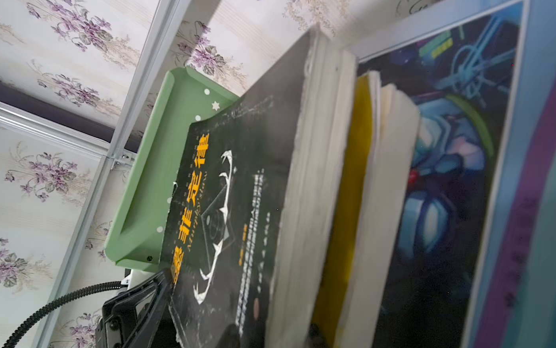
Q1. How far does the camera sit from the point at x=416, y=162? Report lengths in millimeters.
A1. About 109 millimetres

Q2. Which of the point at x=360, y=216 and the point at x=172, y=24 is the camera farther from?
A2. The point at x=172, y=24

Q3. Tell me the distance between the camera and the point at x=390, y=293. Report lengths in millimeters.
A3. About 100 millimetres

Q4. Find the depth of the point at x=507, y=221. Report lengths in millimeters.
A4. About 80 millimetres

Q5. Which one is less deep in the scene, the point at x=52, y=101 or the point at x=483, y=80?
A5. The point at x=483, y=80

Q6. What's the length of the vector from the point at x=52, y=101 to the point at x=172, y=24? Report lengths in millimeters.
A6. About 580 millimetres

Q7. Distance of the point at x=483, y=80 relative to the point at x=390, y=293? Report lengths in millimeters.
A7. About 79 millimetres

